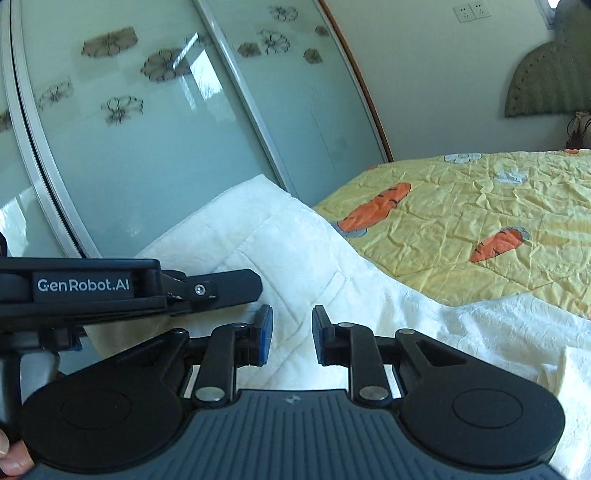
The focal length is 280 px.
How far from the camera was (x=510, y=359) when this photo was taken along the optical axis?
14.9cm

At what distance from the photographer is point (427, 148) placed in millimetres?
1338

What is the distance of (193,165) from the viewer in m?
0.84

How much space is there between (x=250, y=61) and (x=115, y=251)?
2.720 feet

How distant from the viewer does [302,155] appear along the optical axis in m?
1.09

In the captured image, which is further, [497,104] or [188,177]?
[497,104]

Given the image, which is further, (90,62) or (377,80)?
(377,80)

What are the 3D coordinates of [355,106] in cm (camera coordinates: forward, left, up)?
(133.0, -31.5, 70.3)

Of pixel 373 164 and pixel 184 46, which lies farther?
pixel 373 164

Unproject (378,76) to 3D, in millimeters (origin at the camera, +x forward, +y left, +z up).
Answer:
(1275, -446, 884)

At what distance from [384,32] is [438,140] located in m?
0.64

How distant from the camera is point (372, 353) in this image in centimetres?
7.4

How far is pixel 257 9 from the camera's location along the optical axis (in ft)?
3.00

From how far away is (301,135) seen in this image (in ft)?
3.56

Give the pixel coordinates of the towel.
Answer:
(296, 258)

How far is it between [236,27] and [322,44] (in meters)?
0.51

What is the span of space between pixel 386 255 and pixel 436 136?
1224 mm

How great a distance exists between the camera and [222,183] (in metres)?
0.91
